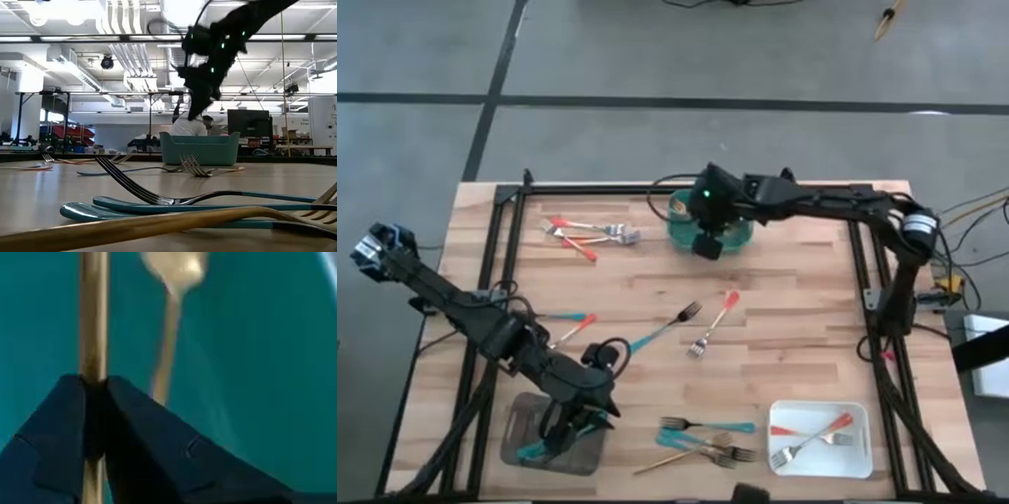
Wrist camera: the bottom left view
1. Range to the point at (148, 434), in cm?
8.0
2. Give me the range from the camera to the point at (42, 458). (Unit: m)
0.067
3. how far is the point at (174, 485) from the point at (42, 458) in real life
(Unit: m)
0.018
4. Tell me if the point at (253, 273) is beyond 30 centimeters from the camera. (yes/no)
No.
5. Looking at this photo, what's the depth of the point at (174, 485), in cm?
6.8
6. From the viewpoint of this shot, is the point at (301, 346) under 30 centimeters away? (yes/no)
Yes.
